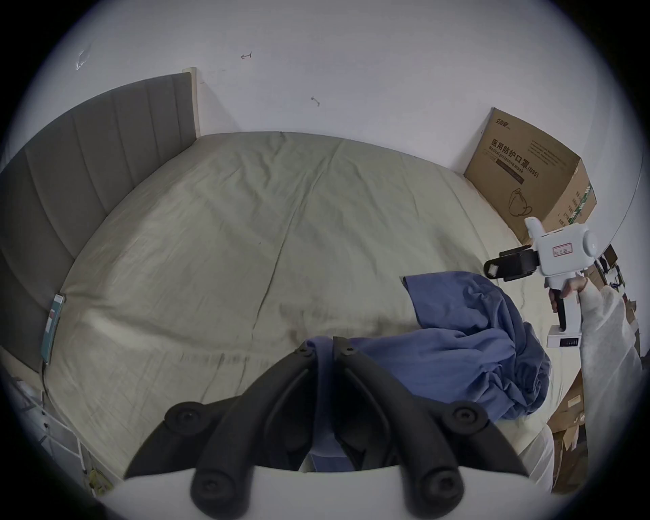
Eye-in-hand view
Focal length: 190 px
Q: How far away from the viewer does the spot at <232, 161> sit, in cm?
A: 49.3 centimeters
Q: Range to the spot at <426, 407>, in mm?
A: 48 millimeters
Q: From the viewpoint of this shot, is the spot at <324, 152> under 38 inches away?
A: Yes
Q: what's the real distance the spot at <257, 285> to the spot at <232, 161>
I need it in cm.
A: 45.5 centimeters
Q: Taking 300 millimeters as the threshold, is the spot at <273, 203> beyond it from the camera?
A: Yes
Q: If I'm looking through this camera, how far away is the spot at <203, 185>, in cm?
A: 39.7 centimeters
